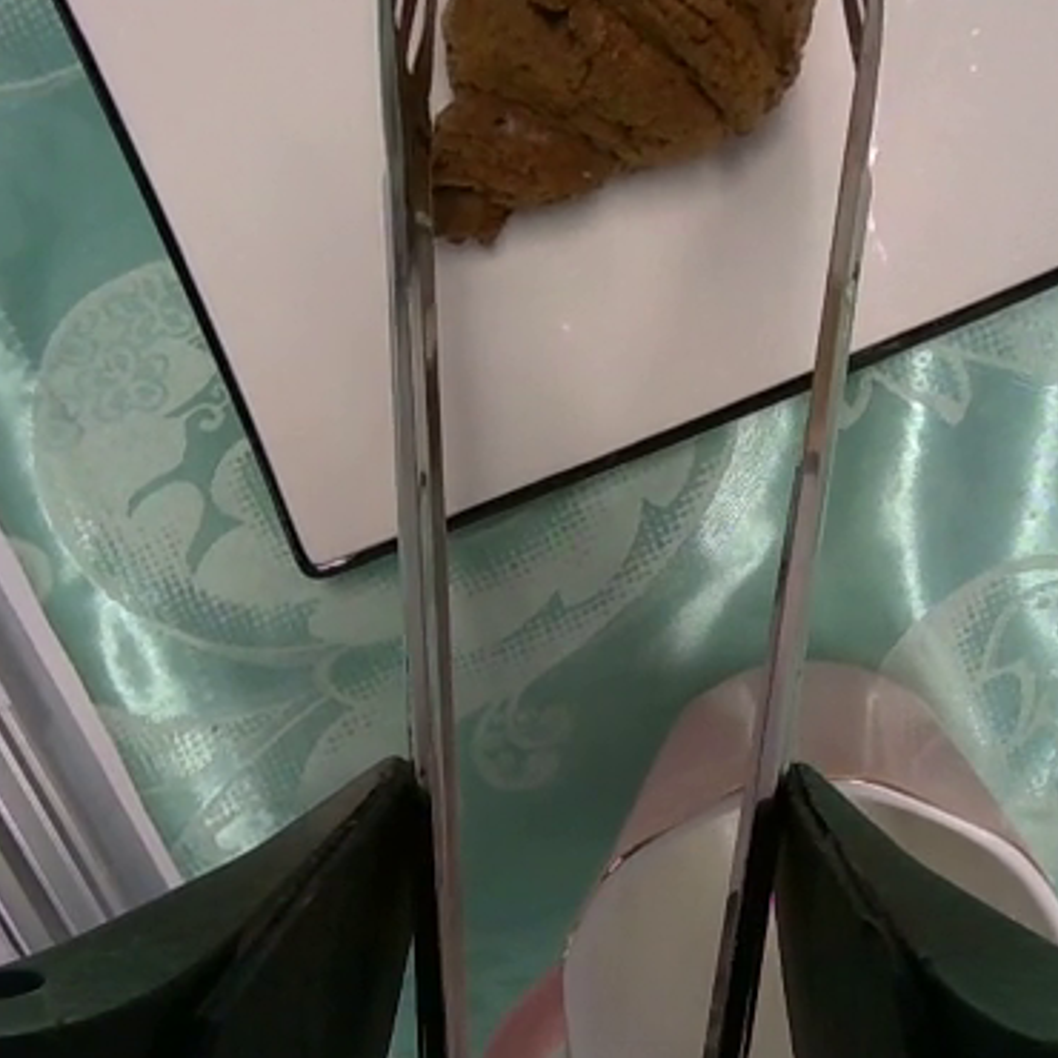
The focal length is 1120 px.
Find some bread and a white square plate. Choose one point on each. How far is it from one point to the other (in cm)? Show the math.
Bread: pixel (596, 72), depth ~ 20.7 cm
White square plate: pixel (639, 315), depth ~ 24.7 cm
Offset in the image plane ~ 3.4 cm
Depth offset = 24.7 - 20.7 = 4.0 cm
Distance = sqrt(offset in the image plane**2 + depth offset**2) = sqrt(3.4**2 + 4.0**2) = 5.2 cm
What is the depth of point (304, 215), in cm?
24.8
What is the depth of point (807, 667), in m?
0.262
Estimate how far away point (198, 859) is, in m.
0.298
